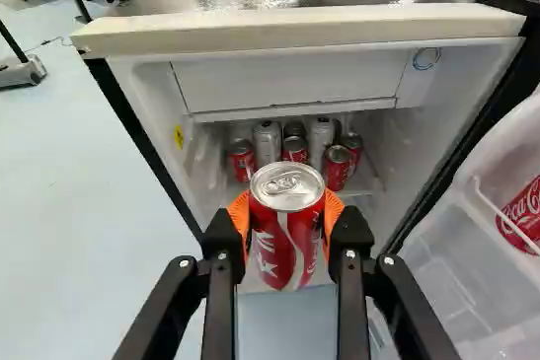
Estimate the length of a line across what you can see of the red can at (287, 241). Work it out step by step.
Actual size: about 11.3 cm
Edge pixels: (287, 162), (287, 289)
Size in the image = 289 - 162 = 127 px
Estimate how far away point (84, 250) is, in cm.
87.9
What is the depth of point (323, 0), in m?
0.26
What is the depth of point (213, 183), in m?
0.49
